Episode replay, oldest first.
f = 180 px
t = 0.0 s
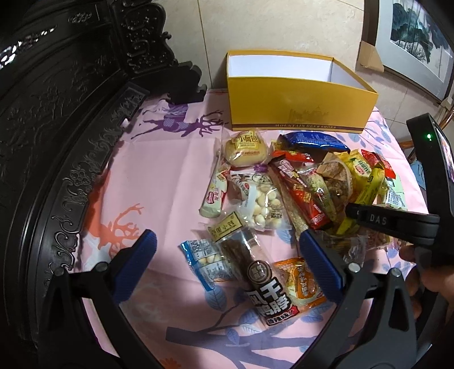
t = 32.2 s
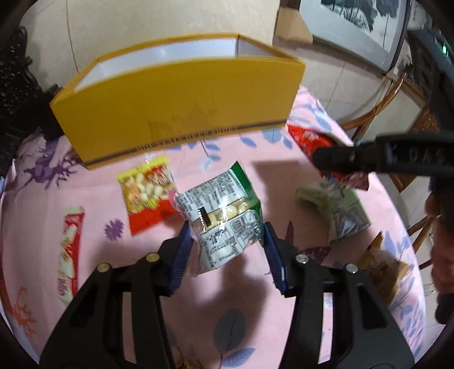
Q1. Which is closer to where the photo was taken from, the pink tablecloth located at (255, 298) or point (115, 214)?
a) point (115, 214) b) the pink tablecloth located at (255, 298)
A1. b

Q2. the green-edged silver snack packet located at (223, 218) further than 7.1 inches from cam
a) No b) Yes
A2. a

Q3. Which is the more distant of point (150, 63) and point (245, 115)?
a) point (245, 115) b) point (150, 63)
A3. b

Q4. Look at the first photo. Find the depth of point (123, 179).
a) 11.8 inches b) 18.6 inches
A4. a

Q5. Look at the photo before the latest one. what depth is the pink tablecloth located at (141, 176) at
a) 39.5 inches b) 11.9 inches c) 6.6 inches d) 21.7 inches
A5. b

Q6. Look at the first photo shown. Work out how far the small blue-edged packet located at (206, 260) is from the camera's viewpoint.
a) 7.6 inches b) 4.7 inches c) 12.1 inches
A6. a

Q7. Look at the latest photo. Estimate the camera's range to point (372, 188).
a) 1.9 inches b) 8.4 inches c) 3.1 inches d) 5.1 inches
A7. b

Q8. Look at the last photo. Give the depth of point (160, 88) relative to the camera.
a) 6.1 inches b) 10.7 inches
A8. a

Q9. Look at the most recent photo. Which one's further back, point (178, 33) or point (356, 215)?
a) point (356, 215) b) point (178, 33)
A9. b

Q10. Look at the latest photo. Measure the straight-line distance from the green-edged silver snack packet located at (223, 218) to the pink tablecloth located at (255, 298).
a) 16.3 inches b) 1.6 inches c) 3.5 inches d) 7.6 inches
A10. c

